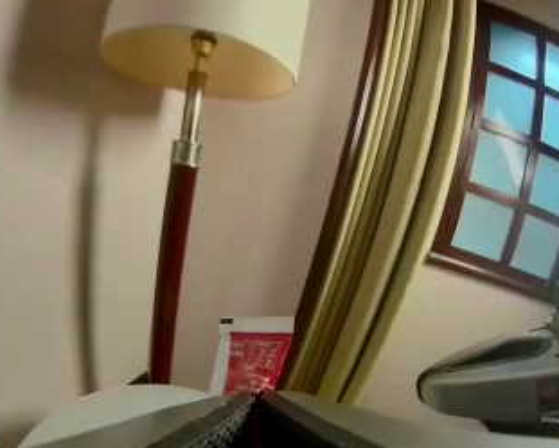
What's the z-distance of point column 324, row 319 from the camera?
around 907mm
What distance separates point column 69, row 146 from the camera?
around 536mm
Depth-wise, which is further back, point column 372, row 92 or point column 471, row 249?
point column 471, row 249
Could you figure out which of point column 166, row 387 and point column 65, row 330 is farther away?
point column 65, row 330
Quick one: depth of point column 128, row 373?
around 940mm
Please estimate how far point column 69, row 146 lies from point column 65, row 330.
around 518mm
